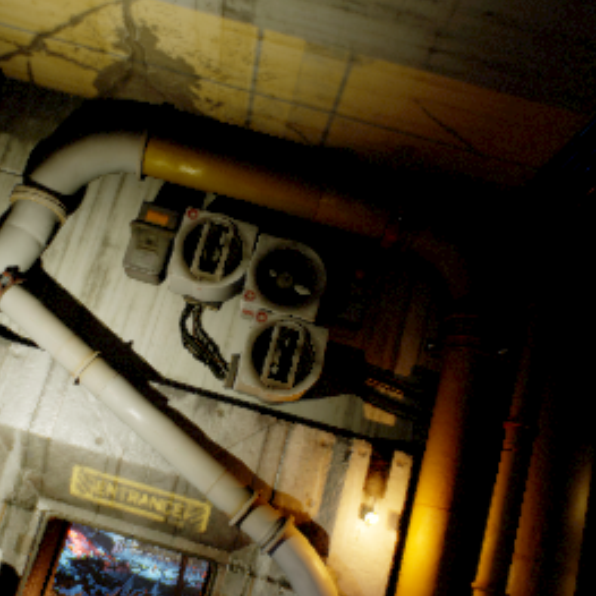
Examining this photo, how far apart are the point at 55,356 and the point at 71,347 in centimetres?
21

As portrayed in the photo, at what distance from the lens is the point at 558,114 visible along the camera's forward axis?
6.96 meters

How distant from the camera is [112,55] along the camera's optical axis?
7610mm

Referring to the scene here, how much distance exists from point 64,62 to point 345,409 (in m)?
4.95

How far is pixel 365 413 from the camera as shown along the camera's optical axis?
8003 mm

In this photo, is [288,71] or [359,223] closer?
[288,71]

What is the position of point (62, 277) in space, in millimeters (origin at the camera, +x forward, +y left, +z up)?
(7941, 2675, 225)

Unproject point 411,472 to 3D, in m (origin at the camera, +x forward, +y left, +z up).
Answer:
(7.89, -1.18, -1.88)

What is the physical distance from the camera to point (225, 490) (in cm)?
689

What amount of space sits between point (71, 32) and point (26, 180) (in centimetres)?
160

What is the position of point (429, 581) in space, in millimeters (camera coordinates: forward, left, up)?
(6938, -1207, -2677)

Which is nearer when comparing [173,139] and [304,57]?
[304,57]

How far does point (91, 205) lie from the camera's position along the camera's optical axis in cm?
824

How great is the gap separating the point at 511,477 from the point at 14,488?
4.92 metres

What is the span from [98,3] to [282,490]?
16.8ft

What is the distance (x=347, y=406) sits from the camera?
7.99m

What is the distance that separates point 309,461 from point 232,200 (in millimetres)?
3130

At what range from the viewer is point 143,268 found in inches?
304

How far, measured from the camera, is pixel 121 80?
802 centimetres

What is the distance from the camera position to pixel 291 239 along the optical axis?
8468mm

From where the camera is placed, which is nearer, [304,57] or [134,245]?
[304,57]
